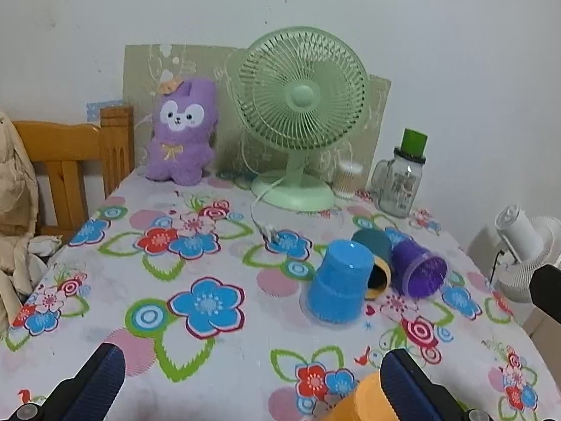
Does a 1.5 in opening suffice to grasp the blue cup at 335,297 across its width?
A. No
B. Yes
A
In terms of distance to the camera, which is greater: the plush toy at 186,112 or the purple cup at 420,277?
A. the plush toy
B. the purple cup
A
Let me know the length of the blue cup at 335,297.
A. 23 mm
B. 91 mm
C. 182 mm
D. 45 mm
B
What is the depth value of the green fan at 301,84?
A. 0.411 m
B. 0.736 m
A
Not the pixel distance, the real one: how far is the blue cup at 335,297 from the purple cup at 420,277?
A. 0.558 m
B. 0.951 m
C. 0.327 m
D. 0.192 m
D
